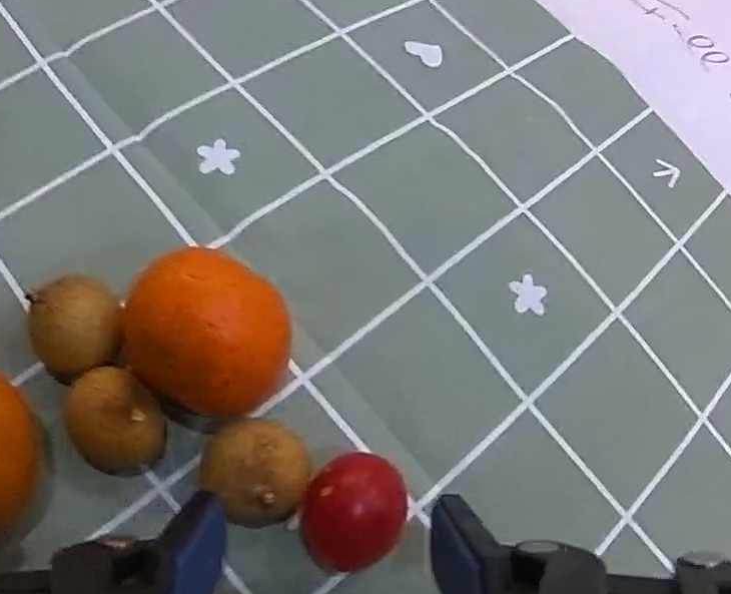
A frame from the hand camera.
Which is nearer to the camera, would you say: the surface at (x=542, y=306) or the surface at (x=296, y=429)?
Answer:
surface at (x=296, y=429)
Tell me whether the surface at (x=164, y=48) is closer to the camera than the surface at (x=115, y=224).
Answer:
No.
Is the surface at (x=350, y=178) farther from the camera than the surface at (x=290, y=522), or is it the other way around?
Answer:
surface at (x=350, y=178)
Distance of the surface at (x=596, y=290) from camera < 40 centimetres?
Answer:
Yes.
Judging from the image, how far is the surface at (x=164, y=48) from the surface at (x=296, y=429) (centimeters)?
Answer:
14.1
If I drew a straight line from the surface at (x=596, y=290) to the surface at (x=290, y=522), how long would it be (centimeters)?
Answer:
12.9
